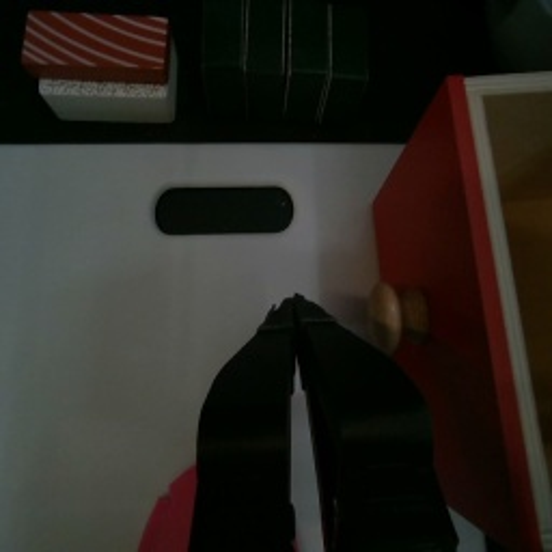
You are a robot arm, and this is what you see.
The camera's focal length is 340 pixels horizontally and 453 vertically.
- The board located at (130, 302) — depth (mm)? No need to be exact.
- ~203 millimetres.
- between the spot at pixel (192, 67) and the spot at pixel (156, 343) which is further from camera
- The spot at pixel (192, 67).
- Along the viewing direction, how far away is the spot at pixel (186, 117) (mm)? No need to be exact.
- ~225 millimetres.
